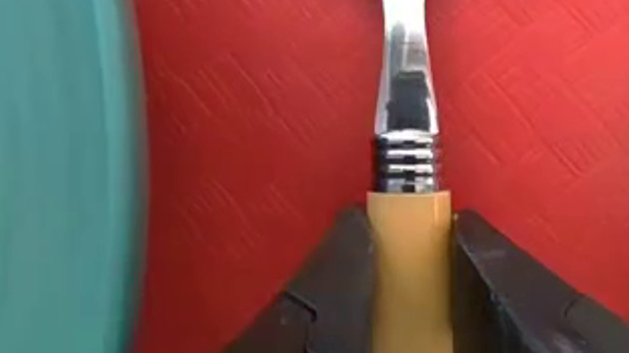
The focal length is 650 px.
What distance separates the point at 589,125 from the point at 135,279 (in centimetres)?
7.8

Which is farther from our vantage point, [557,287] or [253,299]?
[253,299]

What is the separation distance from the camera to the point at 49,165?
0.12 meters

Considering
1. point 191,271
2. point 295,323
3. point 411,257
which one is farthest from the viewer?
point 191,271

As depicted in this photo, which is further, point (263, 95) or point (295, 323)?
point (263, 95)

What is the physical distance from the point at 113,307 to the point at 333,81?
0.05 metres

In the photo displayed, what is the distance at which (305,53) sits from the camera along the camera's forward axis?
0.392 ft

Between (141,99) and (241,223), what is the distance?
1.61 inches

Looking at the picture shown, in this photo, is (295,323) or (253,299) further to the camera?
(253,299)

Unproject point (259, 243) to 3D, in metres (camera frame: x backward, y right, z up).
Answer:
(-0.125, -0.010, -0.012)

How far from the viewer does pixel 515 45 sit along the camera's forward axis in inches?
4.39

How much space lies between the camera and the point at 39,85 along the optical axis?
12.4 centimetres

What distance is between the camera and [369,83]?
117 mm

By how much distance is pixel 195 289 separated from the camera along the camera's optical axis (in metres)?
0.13

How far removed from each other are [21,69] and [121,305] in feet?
0.19

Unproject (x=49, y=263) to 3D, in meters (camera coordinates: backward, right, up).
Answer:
(-0.125, -0.049, -0.016)

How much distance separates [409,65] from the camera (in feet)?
0.35

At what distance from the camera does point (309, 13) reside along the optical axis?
119 millimetres

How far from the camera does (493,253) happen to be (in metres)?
0.09

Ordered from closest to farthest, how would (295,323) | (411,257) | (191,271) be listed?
1. (295,323)
2. (411,257)
3. (191,271)

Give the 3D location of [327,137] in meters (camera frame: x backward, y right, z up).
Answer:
(-0.120, 0.003, 0.007)

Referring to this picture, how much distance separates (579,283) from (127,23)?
0.280ft
